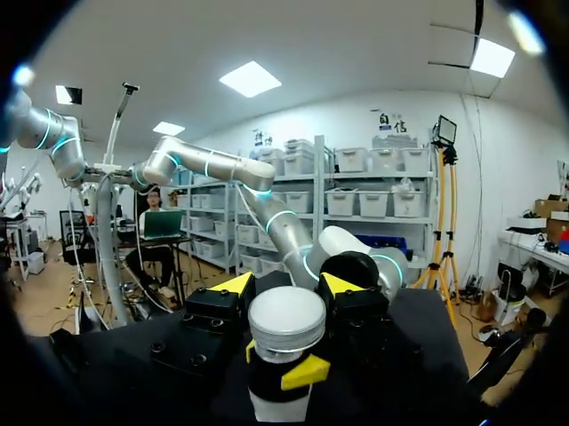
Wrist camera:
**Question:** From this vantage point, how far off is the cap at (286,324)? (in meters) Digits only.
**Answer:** 0.073

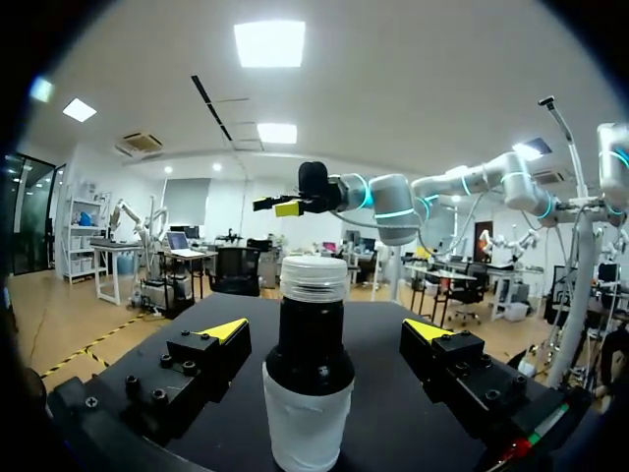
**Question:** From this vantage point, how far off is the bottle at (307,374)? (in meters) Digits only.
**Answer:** 0.098

